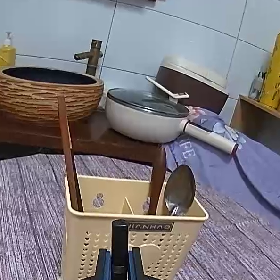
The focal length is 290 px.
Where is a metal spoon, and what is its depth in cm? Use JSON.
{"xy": [180, 190], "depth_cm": 32.3}
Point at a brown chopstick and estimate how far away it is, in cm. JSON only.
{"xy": [70, 162], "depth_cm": 28.3}
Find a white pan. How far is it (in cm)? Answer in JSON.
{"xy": [145, 115], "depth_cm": 85.1}
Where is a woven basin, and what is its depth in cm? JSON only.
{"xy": [48, 94], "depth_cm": 79.5}
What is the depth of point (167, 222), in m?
0.27
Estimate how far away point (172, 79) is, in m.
1.04
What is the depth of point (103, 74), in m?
1.20
